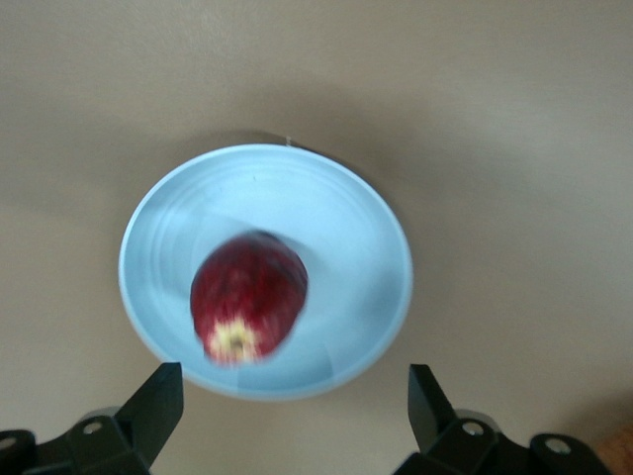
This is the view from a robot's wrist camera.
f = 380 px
Before the grasp: does the apple seen at (x=248, y=298) fit within a 4 centimeters grip aperture?
No.
Depth to the plate seen at (x=346, y=228), please.
Roughly 27.3 centimeters from the viewpoint.
